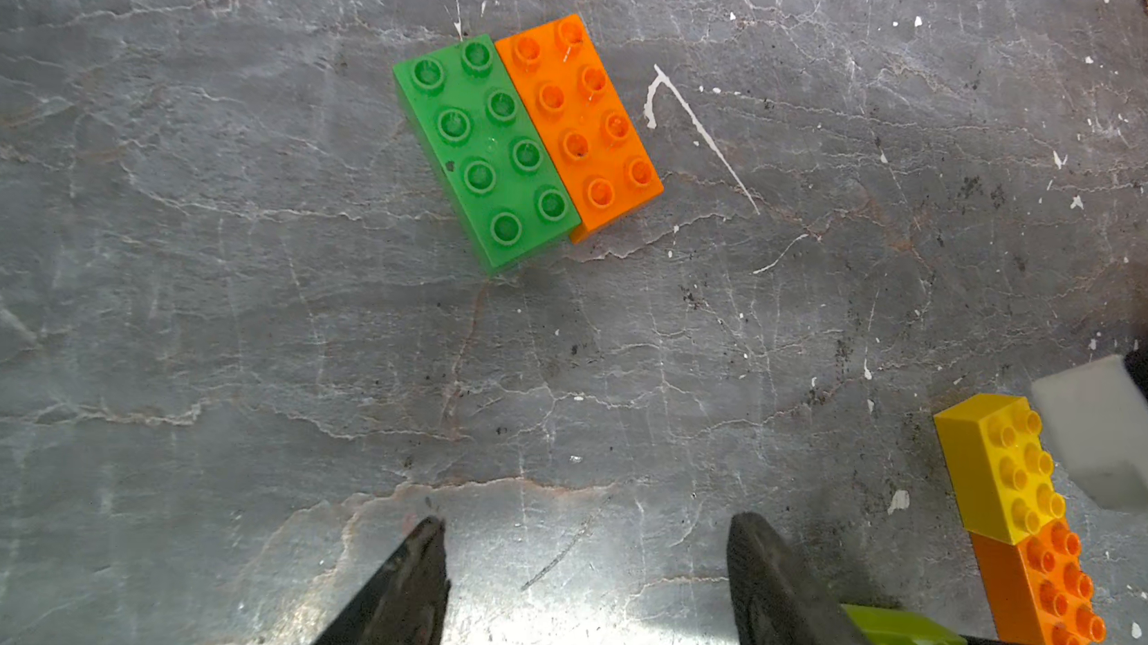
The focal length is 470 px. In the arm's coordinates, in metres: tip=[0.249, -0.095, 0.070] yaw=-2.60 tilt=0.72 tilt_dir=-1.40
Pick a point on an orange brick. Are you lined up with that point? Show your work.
Orange brick: pixel (583, 123)
Spot straight below the gripper: (536, 489)
Error right in the image ≈ 0.008 m
Error up in the image ≈ 0.110 m
Image right, in the arm's axes = (cos(yaw), sin(yaw)) = (cos(-2.60), sin(-2.60)) = (-0.857, -0.516)
Image up, in the arm's axes = (-sin(yaw), cos(yaw)) = (0.516, -0.857)
Move = error right × image right + error up × image up = 0.008 × (-0.857, -0.516) + 0.110 × (0.516, -0.857) = (0.050, -0.098) m
Goal = tip + move = (0.249, -0.095) + (0.050, -0.098) = (0.299, -0.193) m
Distance to move = √(0.050² + (-0.098)²) = 0.110 m
Lined up (within 0.02 m)? 0.110 ≥ 0.02, so no
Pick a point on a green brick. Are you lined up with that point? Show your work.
Green brick: pixel (485, 151)
Spot straight below the gripper: (536, 489)
Error right in the image ≈ -0.023 m
Error up in the image ≈ 0.096 m
Image right, in the arm's axes = (cos(yaw), sin(yaw)) = (cos(-2.60), sin(-2.60)) = (-0.857, -0.516)
Image up, in the arm's axes = (-sin(yaw), cos(yaw)) = (0.516, -0.857)
Move = error right × image right + error up × image up = -0.023 × (-0.857, -0.516) + 0.096 × (0.516, -0.857) = (0.069, -0.070) m
Goal = tip + move = (0.249, -0.095) + (0.069, -0.070) = (0.318, -0.165) m
Distance to move = √(0.069² + (-0.070)²) = 0.098 m
Lined up (within 0.02 m)? 0.098 ≥ 0.02, so no
